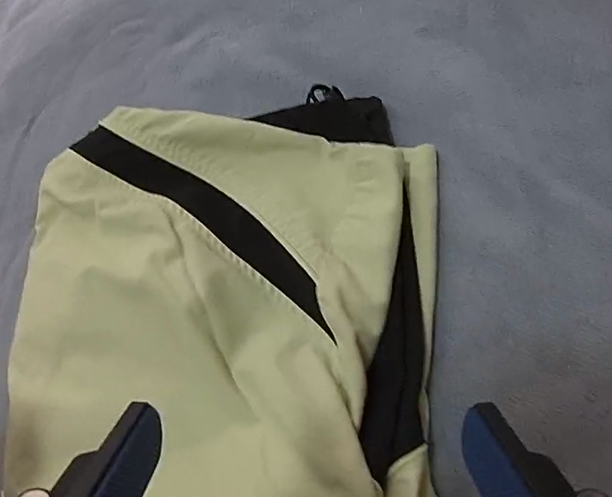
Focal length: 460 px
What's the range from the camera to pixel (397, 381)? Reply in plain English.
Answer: Pixel (397, 381) has a depth from the camera of 204 mm.
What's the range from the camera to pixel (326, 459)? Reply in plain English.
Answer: Pixel (326, 459) has a depth from the camera of 189 mm.
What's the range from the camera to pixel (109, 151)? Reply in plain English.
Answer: Pixel (109, 151) has a depth from the camera of 308 mm.
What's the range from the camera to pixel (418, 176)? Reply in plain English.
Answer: Pixel (418, 176) has a depth from the camera of 257 mm.
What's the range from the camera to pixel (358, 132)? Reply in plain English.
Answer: Pixel (358, 132) has a depth from the camera of 275 mm.
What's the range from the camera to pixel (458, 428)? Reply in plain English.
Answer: Pixel (458, 428) has a depth from the camera of 196 mm.
